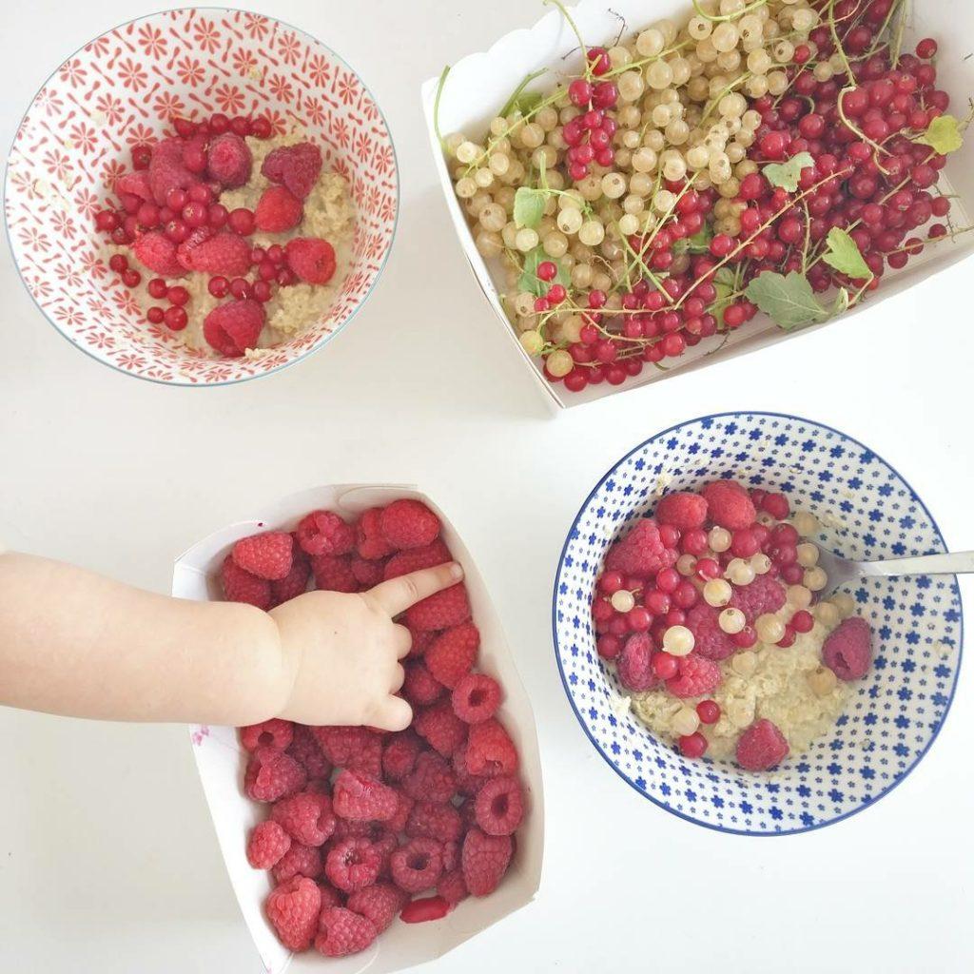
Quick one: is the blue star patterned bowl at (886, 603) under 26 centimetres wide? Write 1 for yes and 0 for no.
1

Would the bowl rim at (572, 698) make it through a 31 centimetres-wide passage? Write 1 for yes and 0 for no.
1

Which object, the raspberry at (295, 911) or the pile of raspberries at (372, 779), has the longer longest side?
The pile of raspberries

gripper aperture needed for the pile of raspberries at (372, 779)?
9.6 centimetres

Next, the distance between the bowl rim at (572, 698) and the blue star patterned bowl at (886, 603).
12.9 centimetres

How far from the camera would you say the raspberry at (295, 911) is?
46.1 centimetres

